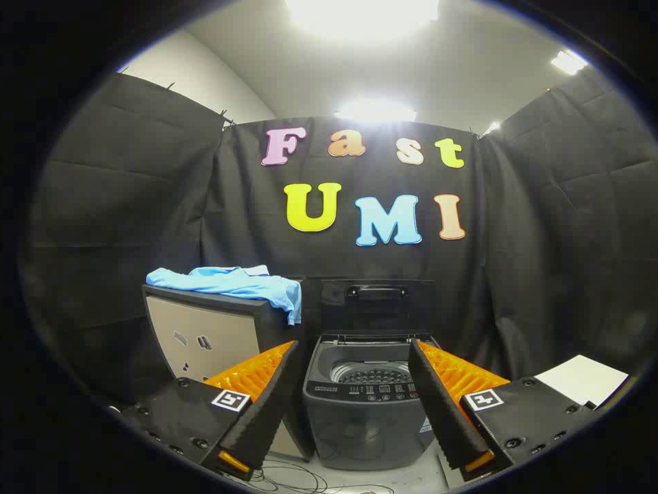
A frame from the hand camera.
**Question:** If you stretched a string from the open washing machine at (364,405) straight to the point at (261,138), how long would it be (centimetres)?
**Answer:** 158.1 centimetres

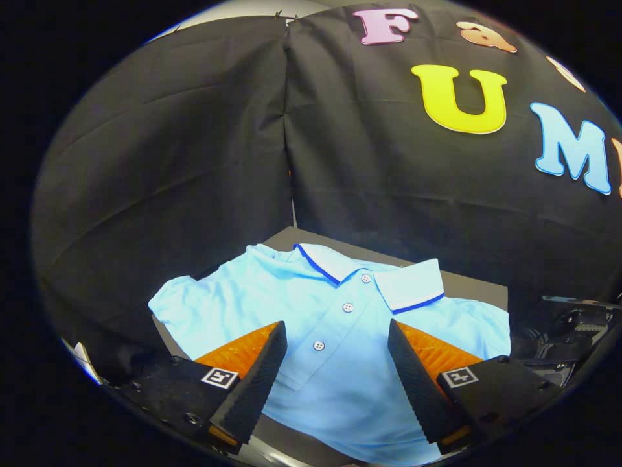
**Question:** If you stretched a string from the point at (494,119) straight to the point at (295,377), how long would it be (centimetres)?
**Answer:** 81.2 centimetres

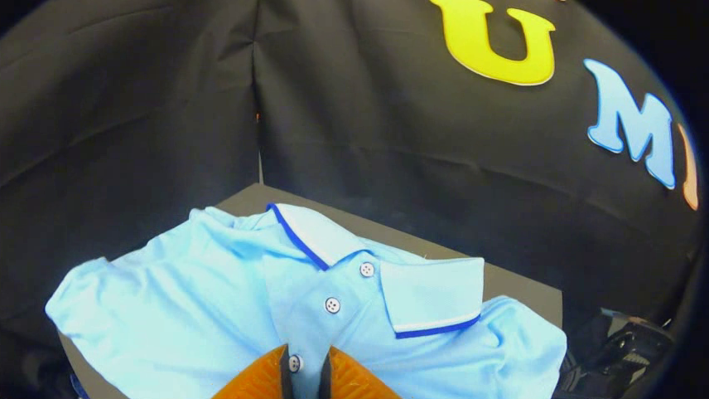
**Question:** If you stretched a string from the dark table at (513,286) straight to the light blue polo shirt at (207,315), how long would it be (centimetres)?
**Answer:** 25.1 centimetres

